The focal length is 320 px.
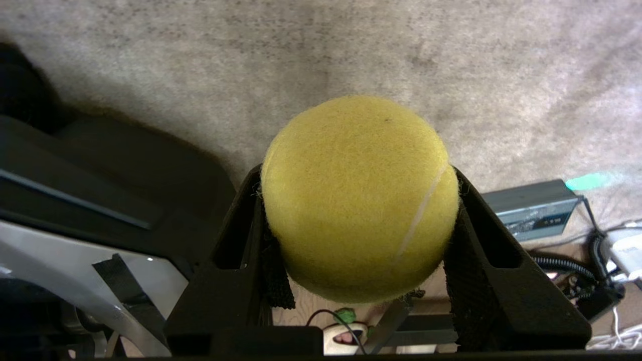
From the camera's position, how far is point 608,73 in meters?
0.422

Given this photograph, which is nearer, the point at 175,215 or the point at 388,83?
the point at 175,215

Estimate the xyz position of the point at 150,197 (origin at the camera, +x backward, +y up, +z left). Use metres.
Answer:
(-0.290, -0.015, 0.149)

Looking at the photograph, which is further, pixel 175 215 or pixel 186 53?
pixel 186 53

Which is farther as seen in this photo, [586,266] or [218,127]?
[586,266]

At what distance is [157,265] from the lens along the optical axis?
268mm

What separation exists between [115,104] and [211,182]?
160 millimetres

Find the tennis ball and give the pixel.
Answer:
(359, 198)

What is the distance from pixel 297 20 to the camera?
0.352 metres

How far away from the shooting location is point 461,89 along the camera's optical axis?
42.5cm

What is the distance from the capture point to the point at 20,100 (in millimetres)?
340

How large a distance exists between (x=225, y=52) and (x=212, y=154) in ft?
0.501

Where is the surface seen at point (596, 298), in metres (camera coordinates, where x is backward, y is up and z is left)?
(-0.671, -0.247, -0.578)

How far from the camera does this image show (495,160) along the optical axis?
1.682 ft

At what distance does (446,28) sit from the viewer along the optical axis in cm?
36.7

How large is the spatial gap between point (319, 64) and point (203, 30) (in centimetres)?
13.3

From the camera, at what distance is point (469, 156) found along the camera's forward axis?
19.87 inches

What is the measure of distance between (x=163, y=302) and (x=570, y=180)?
0.636 meters
